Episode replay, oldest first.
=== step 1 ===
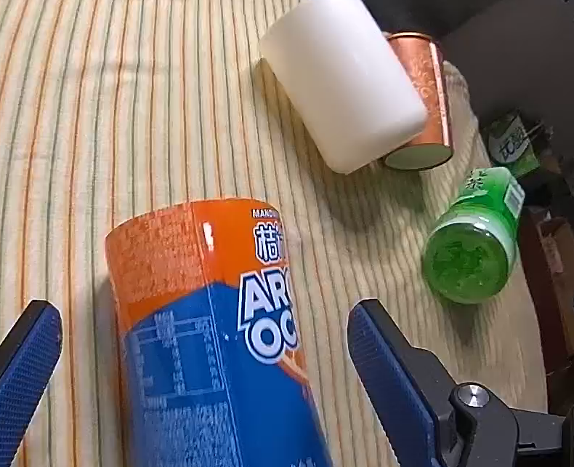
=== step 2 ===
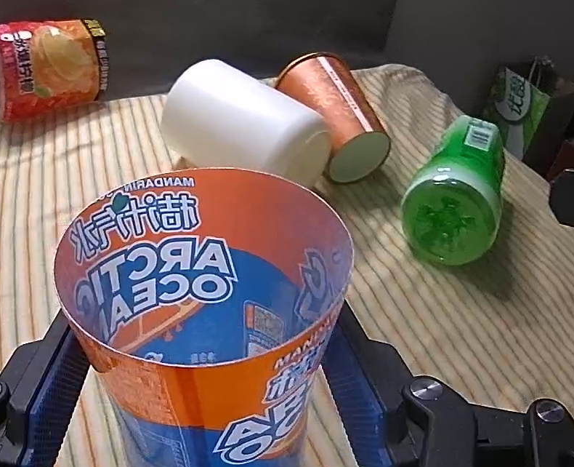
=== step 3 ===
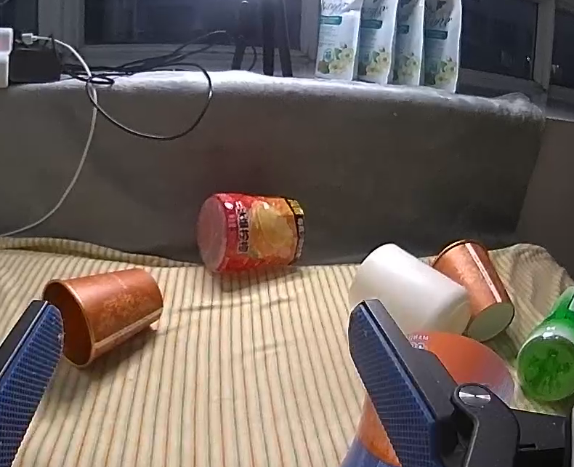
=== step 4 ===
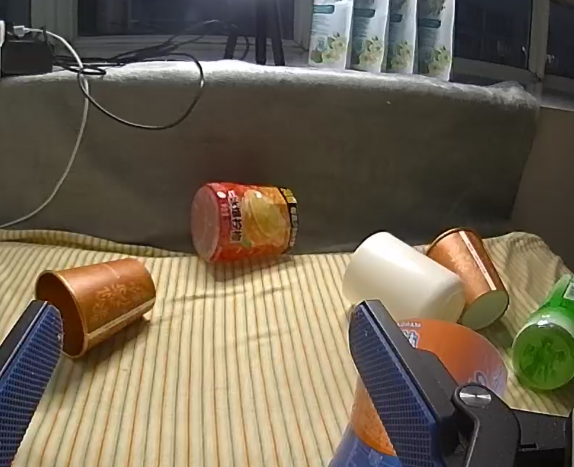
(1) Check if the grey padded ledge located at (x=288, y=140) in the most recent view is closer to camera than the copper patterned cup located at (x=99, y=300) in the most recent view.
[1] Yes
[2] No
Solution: [2]
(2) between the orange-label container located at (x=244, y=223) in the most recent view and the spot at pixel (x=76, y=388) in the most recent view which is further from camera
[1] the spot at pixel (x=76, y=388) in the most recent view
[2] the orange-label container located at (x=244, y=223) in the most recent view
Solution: [2]
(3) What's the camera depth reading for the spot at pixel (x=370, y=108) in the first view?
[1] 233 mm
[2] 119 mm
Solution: [1]
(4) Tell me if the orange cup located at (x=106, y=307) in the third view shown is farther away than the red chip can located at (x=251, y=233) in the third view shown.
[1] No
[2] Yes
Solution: [1]
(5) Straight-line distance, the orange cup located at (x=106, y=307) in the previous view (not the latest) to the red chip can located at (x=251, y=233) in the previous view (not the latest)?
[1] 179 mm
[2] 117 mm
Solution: [1]
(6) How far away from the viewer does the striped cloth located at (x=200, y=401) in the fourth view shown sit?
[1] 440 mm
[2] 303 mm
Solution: [2]
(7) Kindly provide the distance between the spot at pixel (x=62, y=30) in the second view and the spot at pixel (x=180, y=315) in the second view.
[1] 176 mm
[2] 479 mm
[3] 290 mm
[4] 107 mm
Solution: [3]
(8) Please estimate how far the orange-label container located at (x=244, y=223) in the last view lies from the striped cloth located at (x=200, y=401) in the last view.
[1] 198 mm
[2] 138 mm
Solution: [1]
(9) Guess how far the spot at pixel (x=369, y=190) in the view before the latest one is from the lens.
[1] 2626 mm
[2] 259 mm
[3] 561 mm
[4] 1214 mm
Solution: [3]
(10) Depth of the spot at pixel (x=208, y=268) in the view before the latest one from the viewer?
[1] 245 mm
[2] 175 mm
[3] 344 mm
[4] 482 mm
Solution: [4]
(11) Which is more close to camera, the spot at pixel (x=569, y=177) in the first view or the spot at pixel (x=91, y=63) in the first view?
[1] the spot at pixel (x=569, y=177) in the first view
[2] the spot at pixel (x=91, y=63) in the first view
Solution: [2]
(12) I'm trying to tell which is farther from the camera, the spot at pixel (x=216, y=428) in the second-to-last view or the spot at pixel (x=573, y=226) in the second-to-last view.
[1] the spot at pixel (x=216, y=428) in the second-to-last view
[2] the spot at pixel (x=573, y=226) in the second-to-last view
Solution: [2]
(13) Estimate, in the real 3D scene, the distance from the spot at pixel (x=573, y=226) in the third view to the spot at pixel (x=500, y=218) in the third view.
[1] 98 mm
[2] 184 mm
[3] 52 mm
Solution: [2]
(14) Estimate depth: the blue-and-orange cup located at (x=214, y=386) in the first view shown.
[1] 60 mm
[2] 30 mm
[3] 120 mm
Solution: [3]
